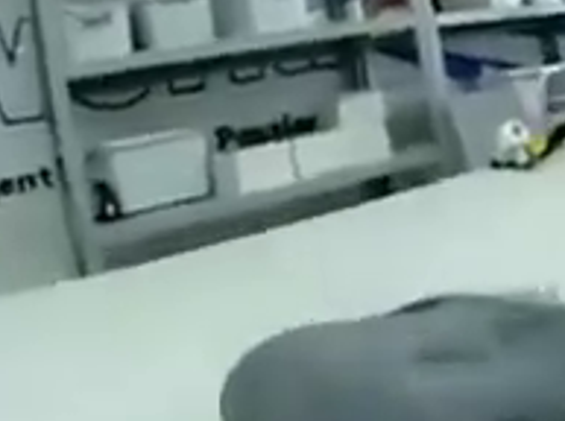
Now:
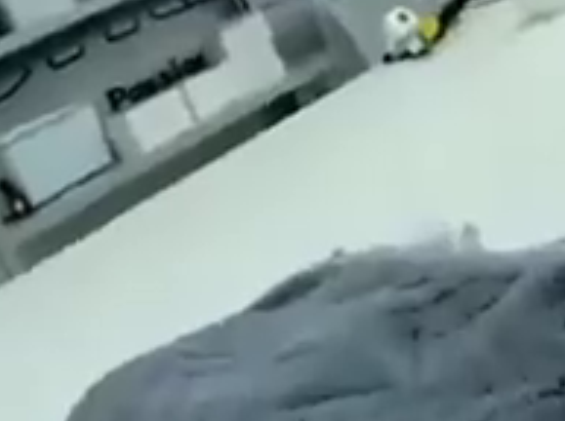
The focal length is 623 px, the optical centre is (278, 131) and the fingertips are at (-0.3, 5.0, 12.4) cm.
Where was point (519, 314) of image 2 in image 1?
out of view
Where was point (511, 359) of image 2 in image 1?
[563, 355]
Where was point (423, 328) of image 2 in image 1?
[511, 333]
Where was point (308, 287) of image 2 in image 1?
[436, 305]
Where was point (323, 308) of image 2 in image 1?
[449, 315]
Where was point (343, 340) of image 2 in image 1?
[463, 332]
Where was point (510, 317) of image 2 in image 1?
out of view
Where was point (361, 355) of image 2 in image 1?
[473, 341]
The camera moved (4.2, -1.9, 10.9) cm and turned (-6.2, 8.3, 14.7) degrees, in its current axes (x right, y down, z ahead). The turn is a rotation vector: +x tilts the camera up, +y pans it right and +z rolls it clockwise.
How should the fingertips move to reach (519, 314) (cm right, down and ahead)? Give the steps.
Same point in image 1: out of view, so can't triangulate
Depth by eye: about 14.7 cm
Right of the camera: about 6.2 cm
Down from the camera: about 4.7 cm
Offset = (right, down, depth) - fingertips = (6.2, 4.7, 14.7) - (-0.3, 5.0, 12.4) = (6.5, -0.3, 2.3) cm
Between the fingers? no
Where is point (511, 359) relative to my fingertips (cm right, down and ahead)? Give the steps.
Same point in image 1: (563, 355)
Lens distortion: large, but it mostly cancels out here
Corrected for the turn = (563, 355) rotated by (6.2, -8.3, -14.7) degrees = (490, 210)
Shift in y = 210 - 359 = -149 px
Pixels from centre = 210 - 131 = 79 px
Depth = (focal length * move down - pixels from centre * move ahead) / shift = (623 * (-1.9) - 79 * 10.9) / (-149) = (-1183.7 - 861.1) / (-149) = -2044.8 / (-149) = 13.7 cm
Right of the camera: about 5.7 cm
Down from the camera: about 5.6 cm
Offset = (right, down, depth) - fingertips = (5.7, 5.6, 13.7) - (-0.3, 5.0, 12.4) = (6.0, 0.6, 1.3) cm
Between the fingers? no
